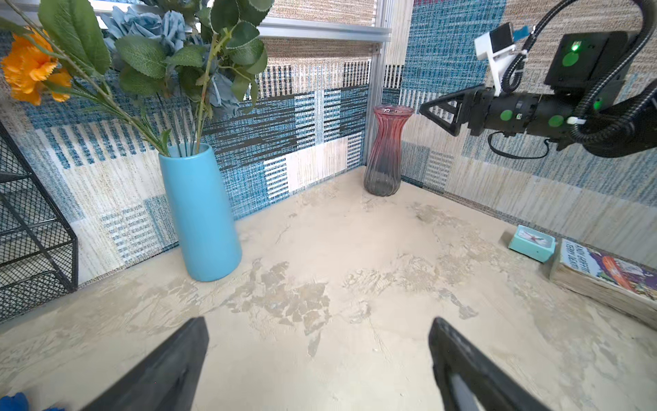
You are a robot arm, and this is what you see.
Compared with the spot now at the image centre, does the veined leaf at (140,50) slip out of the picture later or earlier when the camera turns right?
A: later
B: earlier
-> B
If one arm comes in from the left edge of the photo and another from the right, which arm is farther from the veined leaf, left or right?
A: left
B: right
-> B
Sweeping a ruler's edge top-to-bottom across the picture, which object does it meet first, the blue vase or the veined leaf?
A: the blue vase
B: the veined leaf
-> B
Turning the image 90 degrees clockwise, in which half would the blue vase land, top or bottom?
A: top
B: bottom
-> A
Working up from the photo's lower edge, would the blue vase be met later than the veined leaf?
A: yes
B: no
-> B
